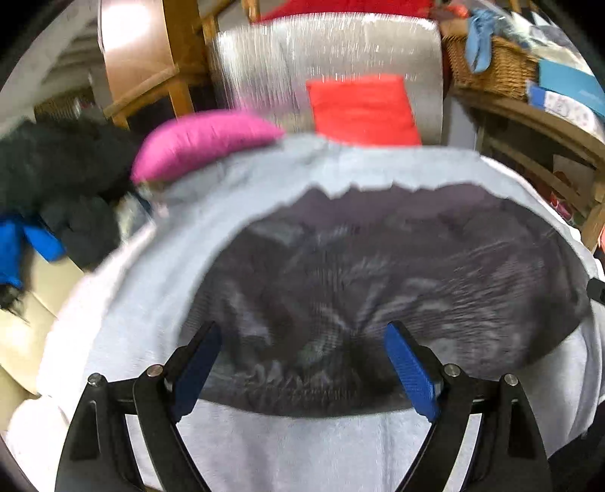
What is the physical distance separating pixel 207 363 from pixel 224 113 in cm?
70.4

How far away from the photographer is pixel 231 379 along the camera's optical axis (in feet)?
0.550

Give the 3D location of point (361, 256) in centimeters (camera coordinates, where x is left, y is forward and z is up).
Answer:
(-6.3, 23.9, 0.3)

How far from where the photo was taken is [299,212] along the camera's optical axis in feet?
1.097

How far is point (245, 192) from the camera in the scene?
1.764 ft

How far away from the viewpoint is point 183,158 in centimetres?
48.2

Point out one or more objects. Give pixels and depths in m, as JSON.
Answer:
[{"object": "pink cushion", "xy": [200, 144], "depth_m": 0.478}, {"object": "silvery backing", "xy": [265, 68], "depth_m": 0.734}, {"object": "dark grey garment", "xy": [397, 284], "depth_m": 0.203}, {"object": "red cushion", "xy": [362, 109], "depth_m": 0.727}, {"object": "pale grey cloth", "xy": [151, 302], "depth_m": 0.300}]

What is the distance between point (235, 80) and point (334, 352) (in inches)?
43.31

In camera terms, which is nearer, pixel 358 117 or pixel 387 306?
pixel 387 306

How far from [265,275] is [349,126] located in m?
0.733

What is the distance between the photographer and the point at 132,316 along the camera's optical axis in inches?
11.36

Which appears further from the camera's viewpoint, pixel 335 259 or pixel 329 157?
pixel 329 157

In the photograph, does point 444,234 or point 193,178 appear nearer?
point 444,234

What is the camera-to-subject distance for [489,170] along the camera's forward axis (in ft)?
1.687

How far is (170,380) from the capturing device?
0.062 metres

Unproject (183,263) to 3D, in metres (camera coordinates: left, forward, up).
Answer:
(0.205, 0.365, -0.007)

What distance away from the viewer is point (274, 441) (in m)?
0.148

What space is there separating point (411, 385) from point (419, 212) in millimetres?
280
